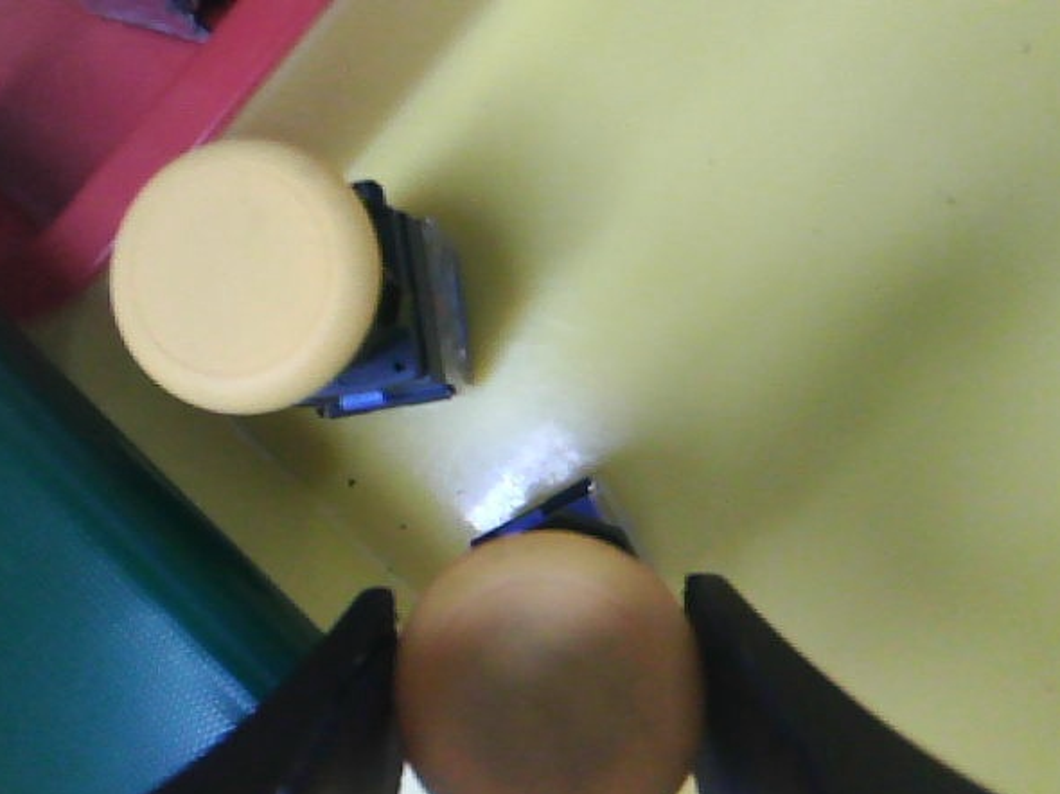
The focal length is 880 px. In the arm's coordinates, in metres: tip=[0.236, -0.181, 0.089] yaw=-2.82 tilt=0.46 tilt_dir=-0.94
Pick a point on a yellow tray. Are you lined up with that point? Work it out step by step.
Yellow tray: at (787, 247)
Going straight down, the gripper lands at: (556, 652)
Offset right in the image ≈ 0.040 m
Offset up in the image ≈ 0.070 m
Image right, in the arm's axes = (cos(yaw), sin(yaw)) = (cos(-2.82), sin(-2.82)) = (-0.949, -0.316)
Image up, in the arm's axes = (-sin(yaw), cos(yaw)) = (0.316, -0.949)
Move = offset right × image right + offset up × image up = 0.040 × (-0.949, -0.316) + 0.070 × (0.316, -0.949) = (-0.016, -0.079) m
Target = tip + move = (0.236, -0.181) + (-0.016, -0.079) = (0.220, -0.260) m
Length of the move = √((-0.016)² + (-0.079)²) = 0.081 m
Lined up (within 0.02 m)? 0.081 ≥ 0.02, so no
